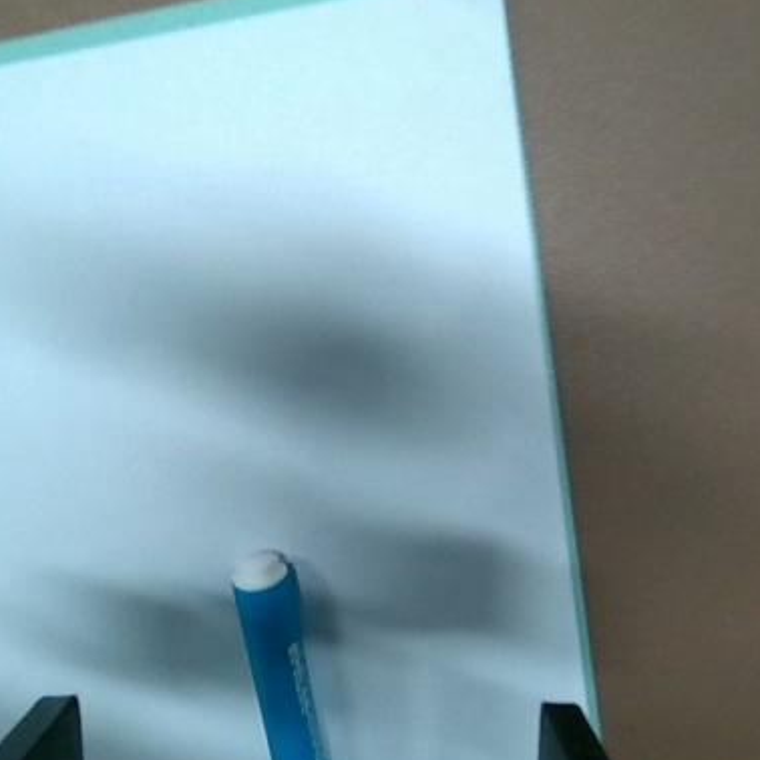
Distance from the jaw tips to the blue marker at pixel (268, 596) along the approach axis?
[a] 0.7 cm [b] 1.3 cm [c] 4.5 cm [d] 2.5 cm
c
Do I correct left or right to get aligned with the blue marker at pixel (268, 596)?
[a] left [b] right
a
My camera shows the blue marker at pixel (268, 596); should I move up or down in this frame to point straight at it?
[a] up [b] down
a
